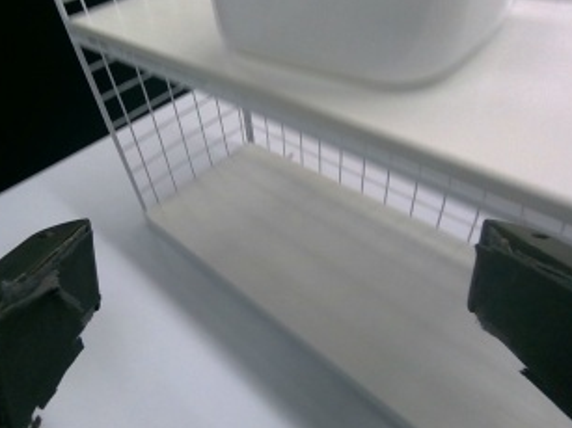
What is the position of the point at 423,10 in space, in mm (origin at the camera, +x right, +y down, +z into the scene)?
(45, -67, 136)

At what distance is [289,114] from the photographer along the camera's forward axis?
165mm

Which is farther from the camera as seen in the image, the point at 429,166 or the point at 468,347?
the point at 468,347

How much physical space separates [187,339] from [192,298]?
1.49 inches

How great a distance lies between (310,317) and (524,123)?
0.206 meters

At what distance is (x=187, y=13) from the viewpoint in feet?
0.822

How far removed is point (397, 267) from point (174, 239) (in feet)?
0.649

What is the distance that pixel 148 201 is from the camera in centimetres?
43.0

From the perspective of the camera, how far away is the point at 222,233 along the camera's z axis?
0.370m

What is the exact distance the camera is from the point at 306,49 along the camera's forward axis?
0.167m

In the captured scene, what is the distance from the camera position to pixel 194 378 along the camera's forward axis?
292 mm

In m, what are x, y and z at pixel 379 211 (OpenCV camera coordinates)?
(0.083, -0.003, 0.376)

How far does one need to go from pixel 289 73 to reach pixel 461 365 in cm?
21.8

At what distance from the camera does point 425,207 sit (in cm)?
38.9

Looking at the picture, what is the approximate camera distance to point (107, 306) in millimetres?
340

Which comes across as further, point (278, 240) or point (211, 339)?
point (278, 240)

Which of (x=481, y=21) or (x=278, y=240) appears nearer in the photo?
(x=481, y=21)

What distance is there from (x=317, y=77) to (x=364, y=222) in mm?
216

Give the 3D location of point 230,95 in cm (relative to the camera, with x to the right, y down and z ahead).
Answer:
(-2.6, -5.5, 18.7)

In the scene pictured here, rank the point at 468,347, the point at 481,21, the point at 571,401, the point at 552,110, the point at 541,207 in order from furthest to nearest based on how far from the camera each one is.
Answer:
the point at 468,347
the point at 481,21
the point at 552,110
the point at 541,207
the point at 571,401

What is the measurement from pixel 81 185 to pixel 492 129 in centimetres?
45.1

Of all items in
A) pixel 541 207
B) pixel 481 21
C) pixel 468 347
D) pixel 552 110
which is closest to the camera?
pixel 541 207

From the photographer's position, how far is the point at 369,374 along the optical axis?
27.3 cm
